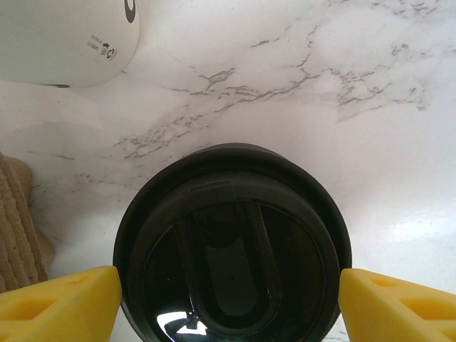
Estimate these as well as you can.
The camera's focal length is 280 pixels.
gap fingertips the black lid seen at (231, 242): 14 millimetres
